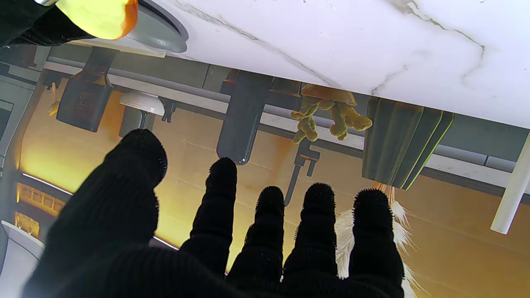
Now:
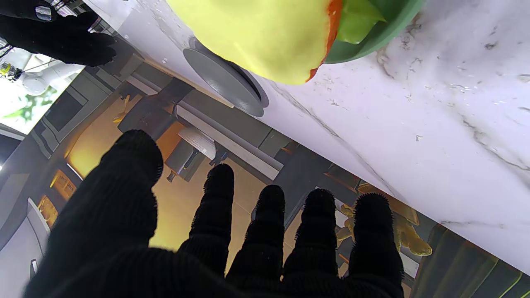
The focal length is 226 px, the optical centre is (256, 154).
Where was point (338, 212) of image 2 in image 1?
[289, 119]
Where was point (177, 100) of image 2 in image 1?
[106, 69]
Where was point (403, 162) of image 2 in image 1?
[313, 39]
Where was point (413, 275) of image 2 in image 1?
[361, 147]
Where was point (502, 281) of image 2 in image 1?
[428, 125]
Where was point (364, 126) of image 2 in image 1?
[267, 12]
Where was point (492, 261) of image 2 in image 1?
[419, 111]
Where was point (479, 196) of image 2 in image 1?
[376, 43]
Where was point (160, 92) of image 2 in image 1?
[85, 68]
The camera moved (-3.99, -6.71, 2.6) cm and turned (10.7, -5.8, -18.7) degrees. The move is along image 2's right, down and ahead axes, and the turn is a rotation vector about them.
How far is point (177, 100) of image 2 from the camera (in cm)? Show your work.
Match in image 1: (106, 69)
Lens distortion: small
Corrected for the turn = (106, 69) rotated by (-10.7, 5.8, 18.7) degrees = (169, 82)
Disparity in y = 82 - 100 = -18 px
Pixels from centre = 82 - 154 = -72 px
Depth = (focal length * move down - pixels from centre * move ahead) / disparity = (226 * (-6.71) - (-72) * 2.6) / (-18) = (-1516.46 - (-187.2)) / (-18) = -1329.26 / (-18) = 73.8 cm
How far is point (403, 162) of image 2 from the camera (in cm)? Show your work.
Match in image 1: (313, 39)
Lens distortion: small
Corrected for the turn = (313, 39) rotated by (-10.7, 5.8, 18.7) degrees = (360, 111)
Disparity in y = 111 - 162 = -51 px
Pixels from centre = 111 - 154 = -43 px
Depth = (focal length * move down - pixels from centre * move ahead) / disparity = (226 * (-6.71) - (-43) * 2.6) / (-51) = (-1516.46 - (-111.8)) / (-51) = -1404.66 / (-51) = 27.5 cm
